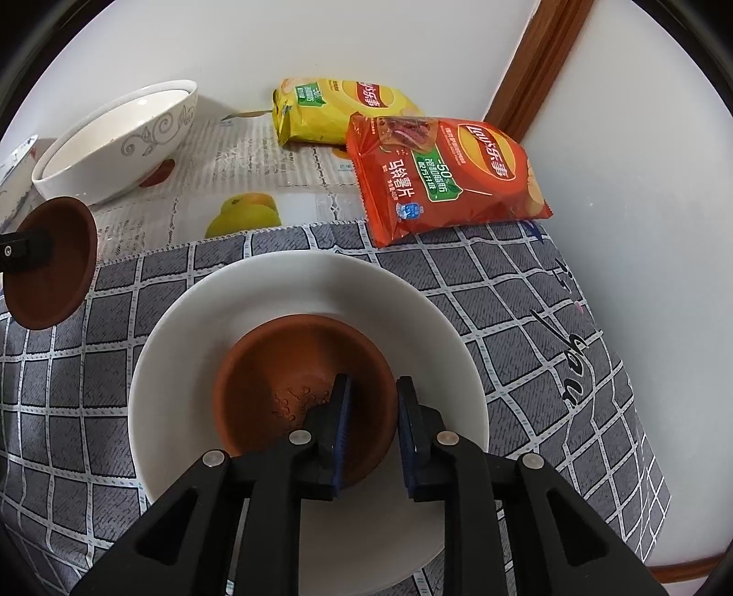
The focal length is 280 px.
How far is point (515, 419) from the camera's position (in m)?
0.140

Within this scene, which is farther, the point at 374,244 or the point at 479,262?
the point at 479,262

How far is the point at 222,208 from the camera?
17.1 centimetres

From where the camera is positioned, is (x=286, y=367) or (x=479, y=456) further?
(x=286, y=367)

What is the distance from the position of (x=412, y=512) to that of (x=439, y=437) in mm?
34

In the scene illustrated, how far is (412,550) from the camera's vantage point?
0.221ft

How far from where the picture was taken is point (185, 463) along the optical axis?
69mm

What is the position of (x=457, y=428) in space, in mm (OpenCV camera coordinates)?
(31, 42, 94)

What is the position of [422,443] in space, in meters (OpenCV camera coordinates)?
(0.015, 0.038, 0.076)

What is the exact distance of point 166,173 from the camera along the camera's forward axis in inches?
7.42

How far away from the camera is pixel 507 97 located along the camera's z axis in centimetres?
32.3

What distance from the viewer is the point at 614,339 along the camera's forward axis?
0.295m

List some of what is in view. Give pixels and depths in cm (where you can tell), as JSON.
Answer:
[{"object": "grey checked cloth", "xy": [526, 321], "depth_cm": 19.0}, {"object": "white scroll-patterned bowl", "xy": [114, 137]}]

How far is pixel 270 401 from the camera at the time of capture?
0.107 meters

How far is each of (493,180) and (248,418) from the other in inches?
9.11

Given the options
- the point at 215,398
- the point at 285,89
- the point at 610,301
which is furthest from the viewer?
the point at 610,301

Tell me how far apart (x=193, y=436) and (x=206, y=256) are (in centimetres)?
11.7

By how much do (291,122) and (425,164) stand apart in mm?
134
